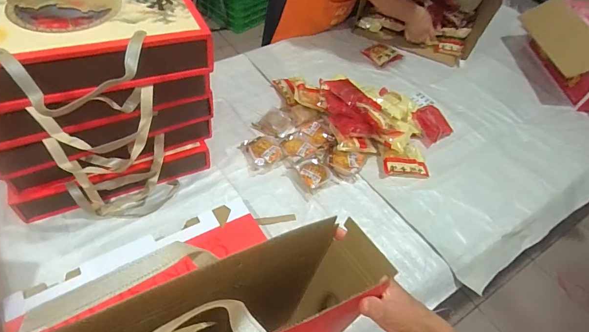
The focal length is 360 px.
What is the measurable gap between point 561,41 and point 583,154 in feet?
1.617

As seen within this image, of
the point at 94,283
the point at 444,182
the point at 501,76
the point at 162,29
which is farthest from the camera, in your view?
the point at 501,76

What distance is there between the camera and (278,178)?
3.215 ft

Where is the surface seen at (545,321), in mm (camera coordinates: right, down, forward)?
(1021, 644, 1603)

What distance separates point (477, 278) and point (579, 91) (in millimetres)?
904

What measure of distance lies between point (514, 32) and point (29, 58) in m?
1.776

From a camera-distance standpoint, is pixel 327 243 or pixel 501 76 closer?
pixel 327 243

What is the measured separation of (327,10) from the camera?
4.416 feet

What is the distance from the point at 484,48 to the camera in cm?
173.4

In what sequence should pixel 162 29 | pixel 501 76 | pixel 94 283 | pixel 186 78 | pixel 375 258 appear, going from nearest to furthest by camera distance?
pixel 94 283 → pixel 375 258 → pixel 162 29 → pixel 186 78 → pixel 501 76

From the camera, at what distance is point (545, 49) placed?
152.9 cm

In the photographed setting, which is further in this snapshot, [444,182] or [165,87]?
[444,182]

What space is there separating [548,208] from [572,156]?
0.249 metres

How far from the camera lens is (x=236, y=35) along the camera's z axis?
2.750m

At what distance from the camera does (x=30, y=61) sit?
52.3 cm

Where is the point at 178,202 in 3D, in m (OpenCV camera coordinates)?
(-0.299, 0.093, 0.888)

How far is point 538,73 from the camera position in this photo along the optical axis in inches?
60.59

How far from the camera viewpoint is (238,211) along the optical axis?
85.4cm

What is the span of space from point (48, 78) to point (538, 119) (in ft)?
4.637

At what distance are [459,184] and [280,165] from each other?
51.2 centimetres

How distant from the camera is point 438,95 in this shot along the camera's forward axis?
1333 millimetres

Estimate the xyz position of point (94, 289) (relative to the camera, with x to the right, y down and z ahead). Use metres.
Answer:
(-0.171, 0.105, 0.283)
